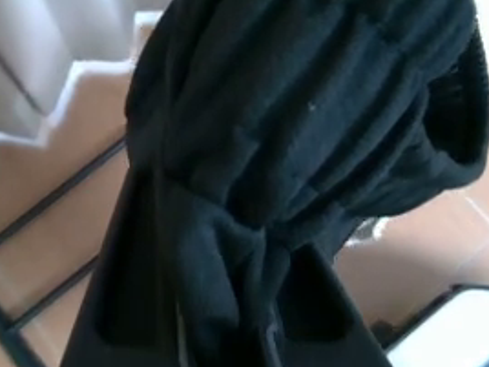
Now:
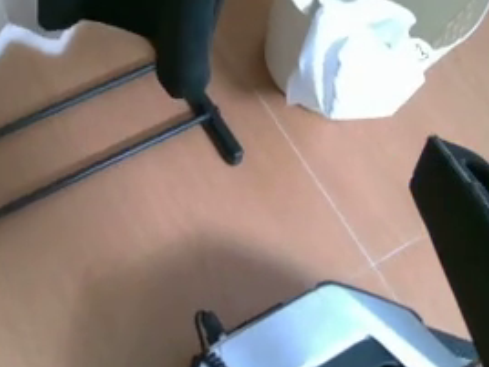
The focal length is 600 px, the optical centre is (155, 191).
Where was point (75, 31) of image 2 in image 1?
[136, 42]
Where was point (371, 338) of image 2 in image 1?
out of view
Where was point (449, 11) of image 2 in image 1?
out of view
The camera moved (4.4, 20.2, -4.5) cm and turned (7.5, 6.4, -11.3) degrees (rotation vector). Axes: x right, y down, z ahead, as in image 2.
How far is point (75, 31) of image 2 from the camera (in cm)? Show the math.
Same point in image 1: (136, 42)
Lens distortion: small
Corrected for the turn = (136, 42) rotated by (-7.5, -6.4, 11.3) degrees = (92, 115)
Parallax in y = 115 - 31 = 84 px
Pixels from centre = 115 - 191 = -76 px
Depth = (focal length · move down - pixels from centre · move ahead) / parallax = (600 · 20.2 - (-76) · (-4.5)) / 84 = (12120 - 342) / 84 = 11778 / 84 = 140.2 cm
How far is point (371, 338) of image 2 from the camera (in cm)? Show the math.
Same point in image 1: out of view, so can't triangulate
Depth ≈ 95.6 cm
